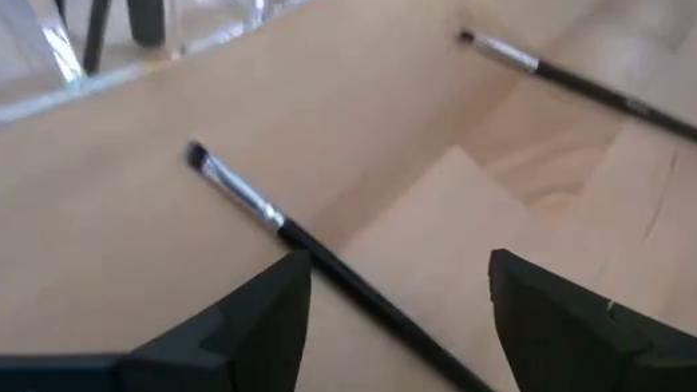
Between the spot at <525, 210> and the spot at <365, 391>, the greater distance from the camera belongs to the spot at <525, 210>.
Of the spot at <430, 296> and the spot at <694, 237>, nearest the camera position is the spot at <430, 296>.
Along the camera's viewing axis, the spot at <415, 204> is 5.7 inches out.
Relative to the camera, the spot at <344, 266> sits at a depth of 5.0 inches.
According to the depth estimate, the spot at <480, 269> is 5.5 inches from the camera.
